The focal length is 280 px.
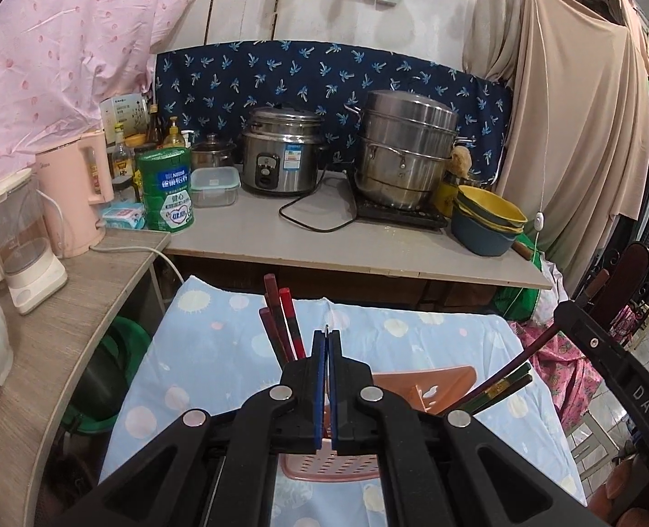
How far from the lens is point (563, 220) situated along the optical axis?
934 mm

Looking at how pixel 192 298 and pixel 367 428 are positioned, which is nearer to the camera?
pixel 367 428

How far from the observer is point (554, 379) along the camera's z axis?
0.615 m

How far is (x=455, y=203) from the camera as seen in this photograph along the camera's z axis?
2.463 ft

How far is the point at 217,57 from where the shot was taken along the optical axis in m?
0.775

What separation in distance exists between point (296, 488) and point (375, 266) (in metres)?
0.456

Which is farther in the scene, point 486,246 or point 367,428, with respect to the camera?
point 486,246

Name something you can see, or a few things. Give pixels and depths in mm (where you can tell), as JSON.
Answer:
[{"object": "rice cooker", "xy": [280, 151], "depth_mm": 734}, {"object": "green tin", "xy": [166, 188], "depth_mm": 527}, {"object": "pink perforated utensil holder", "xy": [422, 379], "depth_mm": 243}, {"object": "blender", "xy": [16, 242]}, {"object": "counter", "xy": [371, 252], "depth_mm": 641}, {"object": "pink kettle", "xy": [75, 193]}]

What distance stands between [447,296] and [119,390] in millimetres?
946

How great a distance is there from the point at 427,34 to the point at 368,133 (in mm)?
680

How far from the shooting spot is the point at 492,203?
2.543 feet

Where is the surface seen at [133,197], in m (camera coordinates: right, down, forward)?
(-0.539, -0.187, 0.640)

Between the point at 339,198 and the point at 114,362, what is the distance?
0.806 meters

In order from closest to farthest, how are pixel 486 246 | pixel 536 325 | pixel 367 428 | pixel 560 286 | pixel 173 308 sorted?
pixel 367 428
pixel 173 308
pixel 486 246
pixel 536 325
pixel 560 286

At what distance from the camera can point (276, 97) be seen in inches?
34.97

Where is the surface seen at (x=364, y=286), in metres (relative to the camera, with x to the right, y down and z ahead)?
(0.104, 0.058, 0.722)

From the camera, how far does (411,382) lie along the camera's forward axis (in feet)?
0.800

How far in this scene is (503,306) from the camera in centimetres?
84.8
